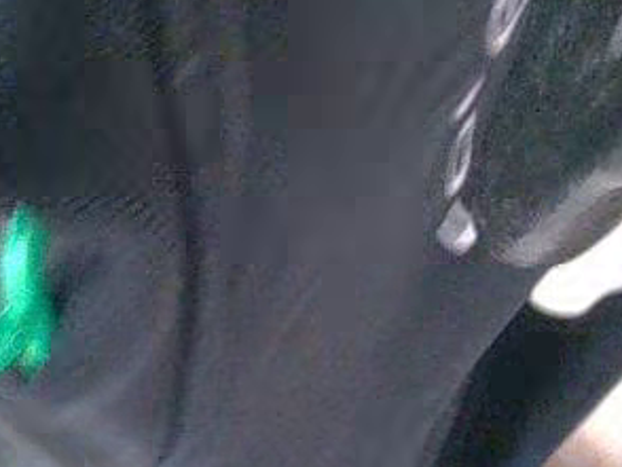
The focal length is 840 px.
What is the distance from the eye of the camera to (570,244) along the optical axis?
0.09 meters

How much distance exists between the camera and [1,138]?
0.09 m

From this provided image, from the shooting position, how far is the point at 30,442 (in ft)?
2.04

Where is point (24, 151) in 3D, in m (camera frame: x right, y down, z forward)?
(-0.032, -0.009, 0.093)

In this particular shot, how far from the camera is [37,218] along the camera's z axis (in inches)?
3.72

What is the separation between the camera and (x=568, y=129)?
84 millimetres

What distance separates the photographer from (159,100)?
0.337 ft

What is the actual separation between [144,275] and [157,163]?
0.01 m

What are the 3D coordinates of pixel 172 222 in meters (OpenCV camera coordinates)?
(-0.018, -0.001, 0.105)

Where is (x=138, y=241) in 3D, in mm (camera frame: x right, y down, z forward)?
(-21, 1, 102)

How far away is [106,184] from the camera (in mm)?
99

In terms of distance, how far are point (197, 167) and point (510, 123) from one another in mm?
38

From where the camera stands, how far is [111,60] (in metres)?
0.10

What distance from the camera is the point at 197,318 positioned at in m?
0.11
